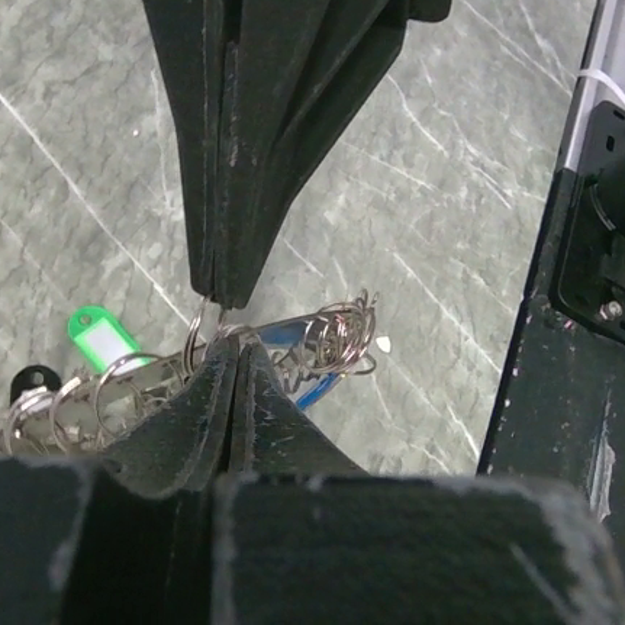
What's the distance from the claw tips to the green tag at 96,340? about 16.4 centimeters
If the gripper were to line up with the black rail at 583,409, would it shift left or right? right
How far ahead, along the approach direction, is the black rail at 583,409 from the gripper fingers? about 9.3 centimeters
